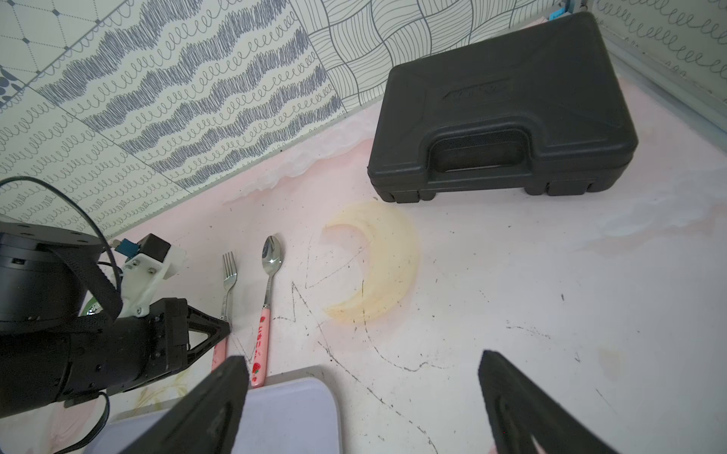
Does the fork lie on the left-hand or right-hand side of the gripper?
left
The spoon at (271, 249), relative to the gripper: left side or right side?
left
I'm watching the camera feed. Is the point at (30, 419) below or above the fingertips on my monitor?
below
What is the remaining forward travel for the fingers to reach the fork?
11.0 inches
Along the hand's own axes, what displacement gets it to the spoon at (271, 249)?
left by 5.1 inches, down by 4.2 inches and forward by 9.7 inches
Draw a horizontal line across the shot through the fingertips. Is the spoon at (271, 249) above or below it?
above
